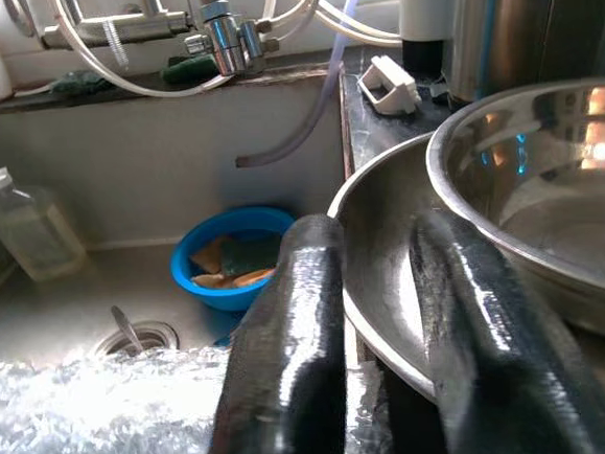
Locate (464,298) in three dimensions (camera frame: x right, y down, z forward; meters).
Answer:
(0.025, 0.011, 0.064)

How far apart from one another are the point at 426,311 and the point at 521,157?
11.7 cm

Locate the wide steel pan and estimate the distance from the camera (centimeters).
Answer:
[381, 281], 16.3 centimeters

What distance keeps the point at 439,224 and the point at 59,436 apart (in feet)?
0.403

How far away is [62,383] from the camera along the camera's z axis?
0.139 meters

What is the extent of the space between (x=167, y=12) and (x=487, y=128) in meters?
0.407

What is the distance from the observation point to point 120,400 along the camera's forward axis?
0.427 feet

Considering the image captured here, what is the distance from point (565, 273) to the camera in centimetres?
10.5

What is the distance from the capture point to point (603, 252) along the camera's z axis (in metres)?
0.157

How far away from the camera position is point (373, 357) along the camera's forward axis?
0.130m

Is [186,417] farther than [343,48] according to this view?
No

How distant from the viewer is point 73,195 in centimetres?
57.4

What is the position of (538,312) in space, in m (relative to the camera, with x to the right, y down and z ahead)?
(0.035, 0.013, 0.060)

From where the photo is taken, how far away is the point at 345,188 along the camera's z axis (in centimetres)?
17.8

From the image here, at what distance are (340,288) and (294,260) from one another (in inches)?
0.40

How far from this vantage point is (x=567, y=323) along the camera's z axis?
13.6 centimetres

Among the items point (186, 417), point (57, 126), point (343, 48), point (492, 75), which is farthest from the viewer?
point (57, 126)

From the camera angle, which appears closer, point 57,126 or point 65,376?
point 65,376
